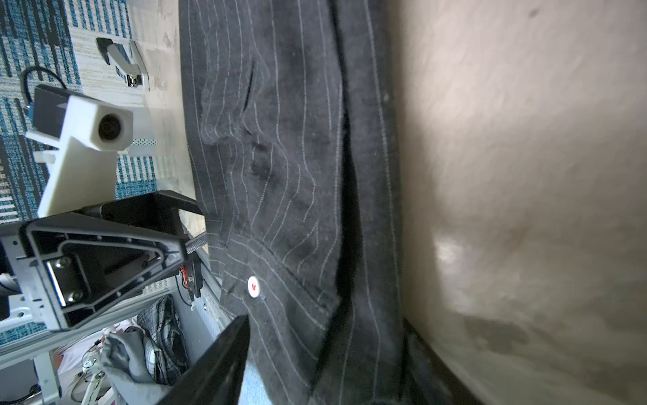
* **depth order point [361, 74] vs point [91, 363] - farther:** Point [91, 363].
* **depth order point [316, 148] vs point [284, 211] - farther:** Point [284, 211].
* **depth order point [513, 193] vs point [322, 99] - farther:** Point [322, 99].
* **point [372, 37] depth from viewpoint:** 7 centimeters.
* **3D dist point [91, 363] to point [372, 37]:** 93 centimeters.
